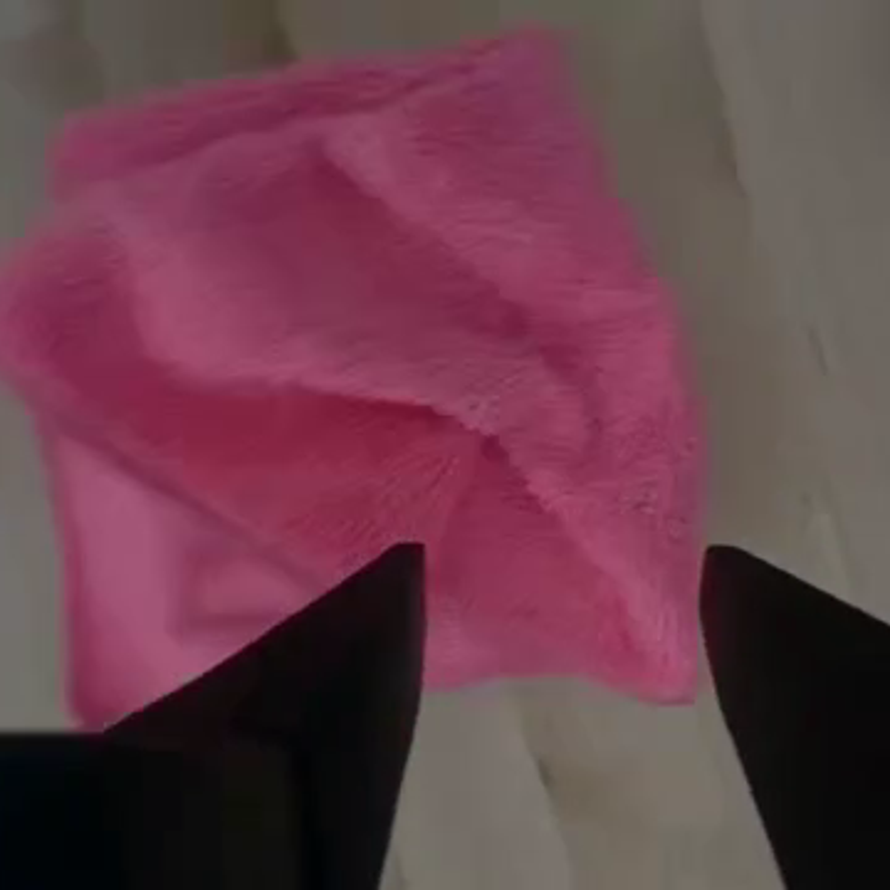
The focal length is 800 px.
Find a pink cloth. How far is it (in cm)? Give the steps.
Pixel: (352, 446)
Endpoints: (44, 447), (681, 356)
Span in the image = sqrt((681 - 44)**2 + (447 - 356)**2) = 643 px
Physical span ~ 14.7 cm
Distance from the camera = focal length * physical span / span in the image = 800 * 14.7 / 643 = 18.3 cm
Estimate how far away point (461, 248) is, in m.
0.171
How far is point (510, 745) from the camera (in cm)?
21.0
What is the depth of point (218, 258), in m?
0.165
